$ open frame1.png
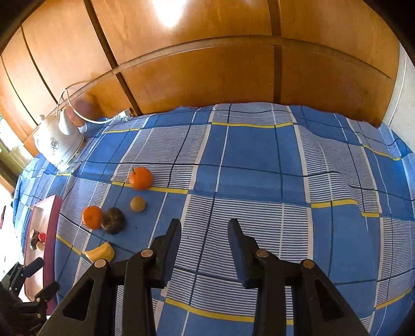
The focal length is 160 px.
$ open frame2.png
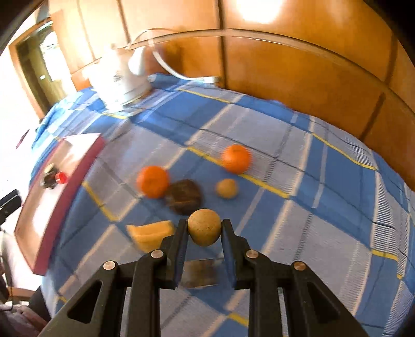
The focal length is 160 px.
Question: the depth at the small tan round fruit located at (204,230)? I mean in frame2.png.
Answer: 10.8 centimetres.

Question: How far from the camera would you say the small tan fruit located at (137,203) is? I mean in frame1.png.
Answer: 22.5 centimetres.

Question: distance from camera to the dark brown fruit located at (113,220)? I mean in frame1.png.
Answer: 20.9 centimetres.

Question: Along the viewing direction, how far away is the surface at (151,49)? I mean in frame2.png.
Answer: 28.2 centimetres.

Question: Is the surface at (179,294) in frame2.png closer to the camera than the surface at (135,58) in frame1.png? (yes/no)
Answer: Yes.

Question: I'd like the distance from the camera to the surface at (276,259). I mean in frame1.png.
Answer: 7.1 centimetres.

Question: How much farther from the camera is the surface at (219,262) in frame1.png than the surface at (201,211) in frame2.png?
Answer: 5.5 centimetres.

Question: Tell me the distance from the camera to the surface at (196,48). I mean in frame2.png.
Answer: 31.6 centimetres.

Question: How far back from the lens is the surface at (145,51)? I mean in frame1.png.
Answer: 25.8 centimetres.

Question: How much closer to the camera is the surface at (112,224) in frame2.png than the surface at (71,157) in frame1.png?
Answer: 18.0 centimetres.

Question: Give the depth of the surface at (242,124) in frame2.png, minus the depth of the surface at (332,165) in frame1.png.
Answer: 8.3 centimetres.

